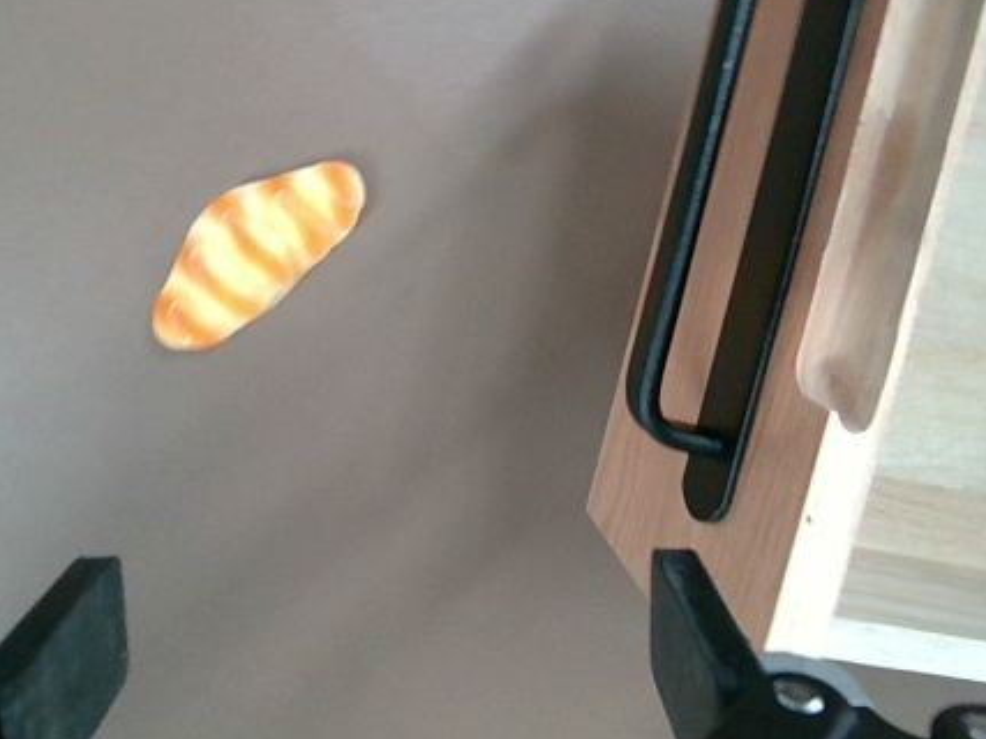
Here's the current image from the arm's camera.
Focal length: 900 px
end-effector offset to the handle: right 11.4 cm, up 5.2 cm, forward 14.1 cm
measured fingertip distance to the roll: 32.8 cm
